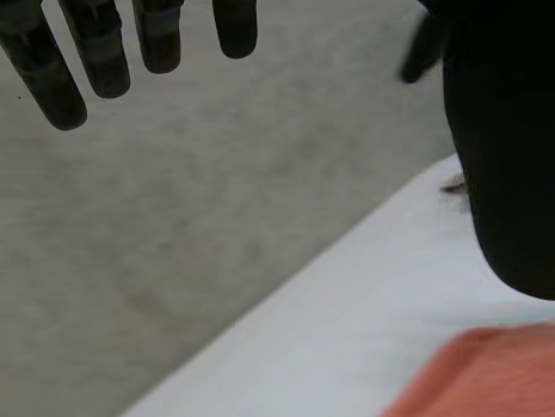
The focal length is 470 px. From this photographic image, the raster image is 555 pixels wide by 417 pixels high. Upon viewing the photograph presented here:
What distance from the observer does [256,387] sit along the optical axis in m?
0.480

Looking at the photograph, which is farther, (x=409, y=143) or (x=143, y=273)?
(x=409, y=143)

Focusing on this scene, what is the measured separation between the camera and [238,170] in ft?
2.377

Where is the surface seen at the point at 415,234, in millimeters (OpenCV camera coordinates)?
(185, 36, 641)

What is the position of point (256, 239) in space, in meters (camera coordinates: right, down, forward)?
(-0.034, 0.049, 0.725)

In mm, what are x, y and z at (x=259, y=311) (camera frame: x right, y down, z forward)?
(-27, 153, 692)

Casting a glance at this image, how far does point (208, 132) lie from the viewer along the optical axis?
2.324ft

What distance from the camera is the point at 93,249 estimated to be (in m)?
0.605

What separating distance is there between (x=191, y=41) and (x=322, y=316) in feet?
1.478

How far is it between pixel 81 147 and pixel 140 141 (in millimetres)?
80

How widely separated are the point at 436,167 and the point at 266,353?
0.537m

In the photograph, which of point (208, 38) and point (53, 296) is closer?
point (53, 296)

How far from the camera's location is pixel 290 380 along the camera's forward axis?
45.9cm

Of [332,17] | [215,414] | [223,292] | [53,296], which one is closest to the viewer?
[215,414]

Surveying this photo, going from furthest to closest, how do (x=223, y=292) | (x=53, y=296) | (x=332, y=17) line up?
1. (x=332, y=17)
2. (x=223, y=292)
3. (x=53, y=296)

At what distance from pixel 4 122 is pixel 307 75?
1.558 feet

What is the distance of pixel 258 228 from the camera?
2.395ft

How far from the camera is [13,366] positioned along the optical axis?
540mm

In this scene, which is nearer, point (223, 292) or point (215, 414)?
point (215, 414)

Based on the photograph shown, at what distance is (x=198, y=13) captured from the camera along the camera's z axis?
0.726 meters

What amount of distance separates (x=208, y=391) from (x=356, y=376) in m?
0.208

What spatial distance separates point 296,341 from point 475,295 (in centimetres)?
20.2

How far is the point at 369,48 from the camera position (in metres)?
0.890
